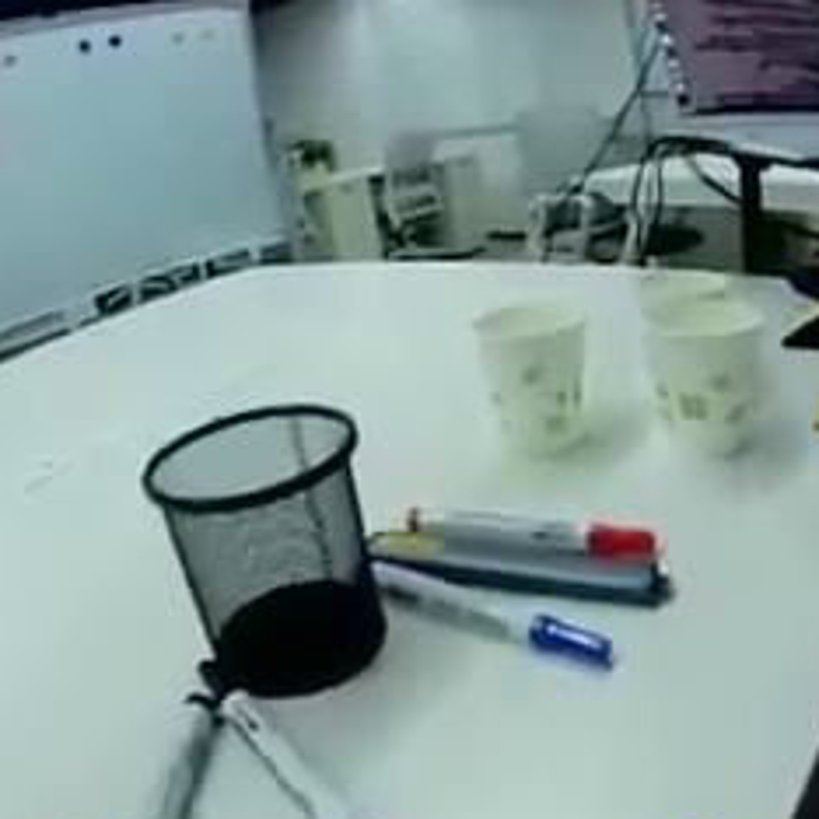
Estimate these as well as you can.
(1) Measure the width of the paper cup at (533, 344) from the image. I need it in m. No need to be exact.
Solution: 0.06
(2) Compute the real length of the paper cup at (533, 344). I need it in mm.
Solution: 98
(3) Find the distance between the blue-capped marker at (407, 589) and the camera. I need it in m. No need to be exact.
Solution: 0.34
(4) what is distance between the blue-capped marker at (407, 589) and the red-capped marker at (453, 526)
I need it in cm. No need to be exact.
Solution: 5
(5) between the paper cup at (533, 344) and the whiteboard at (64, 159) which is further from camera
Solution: whiteboard
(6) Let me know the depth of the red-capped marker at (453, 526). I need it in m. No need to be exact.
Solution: 0.38
